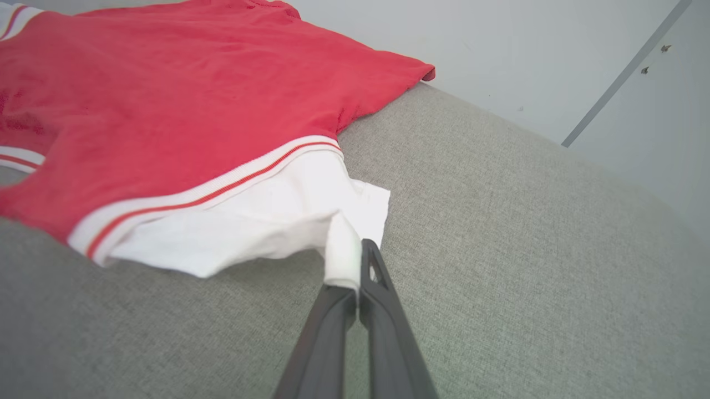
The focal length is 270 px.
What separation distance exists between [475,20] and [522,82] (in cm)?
14.0

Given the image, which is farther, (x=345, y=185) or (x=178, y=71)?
(x=178, y=71)

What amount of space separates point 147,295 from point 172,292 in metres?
0.012

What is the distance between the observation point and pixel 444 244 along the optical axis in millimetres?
190

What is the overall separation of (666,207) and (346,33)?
58.9cm

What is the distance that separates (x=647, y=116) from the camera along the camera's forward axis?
47.9cm

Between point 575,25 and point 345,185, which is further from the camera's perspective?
point 575,25

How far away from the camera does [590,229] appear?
235mm

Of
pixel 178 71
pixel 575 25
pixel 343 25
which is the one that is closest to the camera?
pixel 178 71

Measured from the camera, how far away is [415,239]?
189mm

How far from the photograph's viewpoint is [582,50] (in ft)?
1.404

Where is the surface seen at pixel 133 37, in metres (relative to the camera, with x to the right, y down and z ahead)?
(-0.225, -0.164, 0.270)

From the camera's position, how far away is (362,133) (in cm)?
24.8

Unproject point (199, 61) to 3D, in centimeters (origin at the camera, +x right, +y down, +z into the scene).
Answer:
(-15.2, -13.5, 26.6)

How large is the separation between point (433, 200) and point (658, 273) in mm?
208

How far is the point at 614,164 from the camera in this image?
55.0 cm

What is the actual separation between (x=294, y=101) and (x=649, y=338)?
32.8cm

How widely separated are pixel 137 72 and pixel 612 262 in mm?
426

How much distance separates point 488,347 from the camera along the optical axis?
0.505ft

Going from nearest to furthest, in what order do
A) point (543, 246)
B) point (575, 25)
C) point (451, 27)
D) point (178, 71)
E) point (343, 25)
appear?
point (543, 246), point (178, 71), point (575, 25), point (451, 27), point (343, 25)

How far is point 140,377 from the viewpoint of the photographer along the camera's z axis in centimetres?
12.3

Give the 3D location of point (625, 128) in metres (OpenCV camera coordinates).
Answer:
(0.514, -0.134, 0.505)
